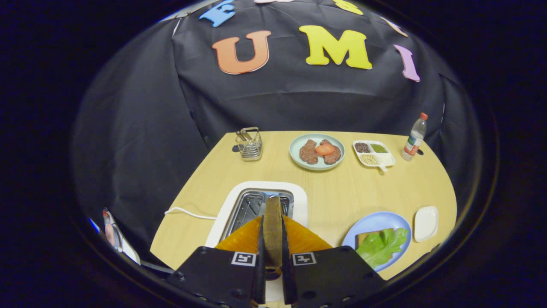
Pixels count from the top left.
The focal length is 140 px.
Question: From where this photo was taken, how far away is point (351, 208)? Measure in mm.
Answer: 292 millimetres

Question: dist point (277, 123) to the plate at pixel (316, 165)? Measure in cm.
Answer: 39.1 centimetres

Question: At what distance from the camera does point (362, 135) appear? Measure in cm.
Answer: 55.5 centimetres

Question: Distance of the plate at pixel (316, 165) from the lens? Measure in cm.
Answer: 43.7 centimetres

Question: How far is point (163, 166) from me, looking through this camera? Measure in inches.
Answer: 21.8 inches

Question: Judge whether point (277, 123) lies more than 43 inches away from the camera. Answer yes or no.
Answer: no

